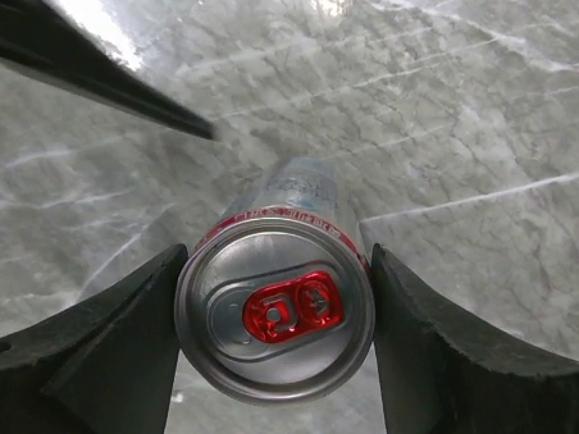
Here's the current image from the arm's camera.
Q: Pick the nearer of the spot at pixel (x=350, y=87) and the spot at pixel (x=290, y=313).
(1) the spot at pixel (x=290, y=313) (2) the spot at pixel (x=350, y=87)
A: 1
Q: Check whether the distance from the camera to the silver can located at (x=276, y=315) exceeds 10 cm.
(1) No (2) Yes
A: 2
Q: Guess how far the spot at pixel (x=349, y=377) is from the lens.
(1) 4.2 cm (2) 7.3 cm (3) 22.4 cm (4) 12.8 cm
A: 4
Q: How far do you reckon the spot at pixel (x=349, y=377) is from the silver can located at (x=276, y=315)?
(1) 7.0 cm (2) 2.4 cm (3) 1.4 cm (4) 4.1 cm
A: 2
Q: Give me the range from the camera to the spot at pixel (x=53, y=209).
(1) 16.0 cm (2) 4.7 cm (3) 8.7 cm (4) 29.5 cm
A: 4
Q: How much is the distance from the spot at pixel (x=504, y=62) to the spot at pixel (x=350, y=87)?
(1) 8.0 cm (2) 5.7 cm
A: 1
Q: What's the z-distance of the spot at pixel (x=489, y=293) from the camera?
(1) 55.9 cm (2) 28.4 cm
A: 2
Q: depth of the spot at pixel (x=463, y=110)
(1) 26.3 cm (2) 13.1 cm
A: 1
